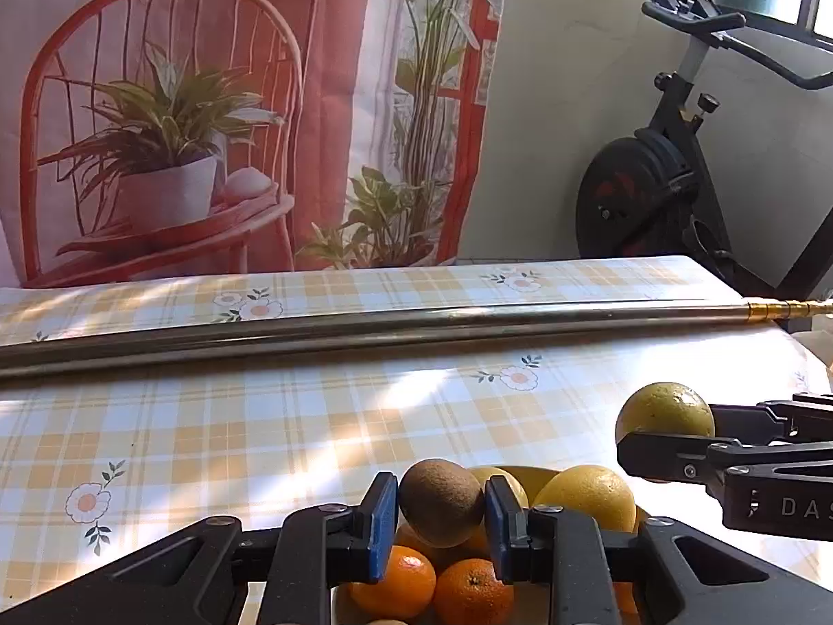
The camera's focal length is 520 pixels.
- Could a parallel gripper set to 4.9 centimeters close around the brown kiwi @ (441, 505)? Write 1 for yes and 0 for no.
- 1
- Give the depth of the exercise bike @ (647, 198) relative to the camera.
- That's 120 centimeters.
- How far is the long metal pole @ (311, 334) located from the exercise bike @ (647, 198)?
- 112 centimeters or so.
